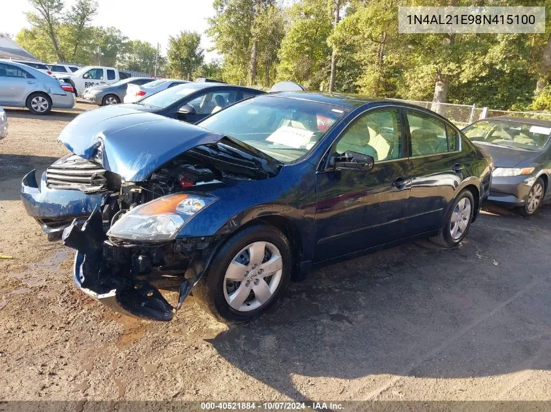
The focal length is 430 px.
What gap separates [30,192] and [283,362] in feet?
8.56

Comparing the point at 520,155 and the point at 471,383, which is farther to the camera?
the point at 520,155

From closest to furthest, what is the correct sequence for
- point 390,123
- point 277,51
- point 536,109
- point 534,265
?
point 390,123 → point 534,265 → point 536,109 → point 277,51

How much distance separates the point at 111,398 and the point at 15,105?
13482 mm

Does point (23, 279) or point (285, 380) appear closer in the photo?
point (285, 380)

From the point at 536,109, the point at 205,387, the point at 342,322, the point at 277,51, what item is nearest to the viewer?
the point at 205,387

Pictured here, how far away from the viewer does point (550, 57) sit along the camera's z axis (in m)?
21.5

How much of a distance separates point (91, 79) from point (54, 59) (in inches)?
2107

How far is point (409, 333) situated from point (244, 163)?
1783 millimetres

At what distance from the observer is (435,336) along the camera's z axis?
325 cm

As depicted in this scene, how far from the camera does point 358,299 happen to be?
12.1ft

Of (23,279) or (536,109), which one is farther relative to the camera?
(536,109)

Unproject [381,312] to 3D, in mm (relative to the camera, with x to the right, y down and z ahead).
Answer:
(869, 875, 3518)

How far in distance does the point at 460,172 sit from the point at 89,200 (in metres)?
3.79

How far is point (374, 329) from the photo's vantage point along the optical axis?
3.26m

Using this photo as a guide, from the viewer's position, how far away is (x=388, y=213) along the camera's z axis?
3938 mm

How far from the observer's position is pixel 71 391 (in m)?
2.36

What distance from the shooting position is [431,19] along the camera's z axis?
72.0ft

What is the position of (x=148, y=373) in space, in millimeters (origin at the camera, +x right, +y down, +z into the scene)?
(-755, 999, 2553)

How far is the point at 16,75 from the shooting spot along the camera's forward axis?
12.7 m

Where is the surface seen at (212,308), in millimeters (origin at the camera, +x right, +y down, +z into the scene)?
(-424, 687, 2885)

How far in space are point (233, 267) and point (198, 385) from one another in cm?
76

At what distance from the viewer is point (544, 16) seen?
20125 millimetres
